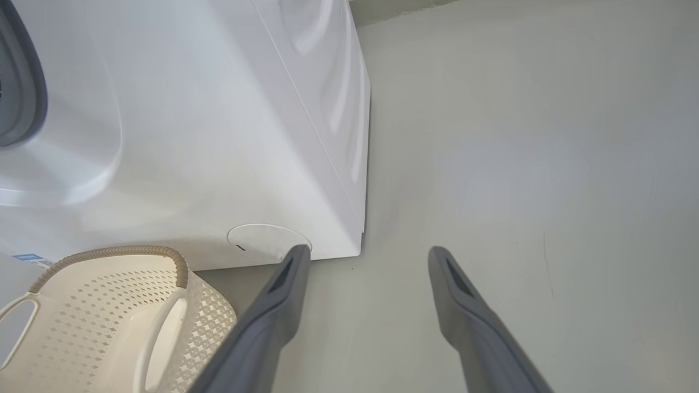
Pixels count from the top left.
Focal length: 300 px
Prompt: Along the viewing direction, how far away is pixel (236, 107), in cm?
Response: 20.7 centimetres

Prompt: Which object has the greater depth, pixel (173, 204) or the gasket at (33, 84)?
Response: pixel (173, 204)

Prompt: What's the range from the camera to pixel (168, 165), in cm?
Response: 26.1 centimetres

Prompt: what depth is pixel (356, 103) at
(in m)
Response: 0.466 metres

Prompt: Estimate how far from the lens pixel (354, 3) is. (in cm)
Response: 75.1 centimetres

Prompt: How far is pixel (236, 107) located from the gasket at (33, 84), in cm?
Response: 17.2 centimetres

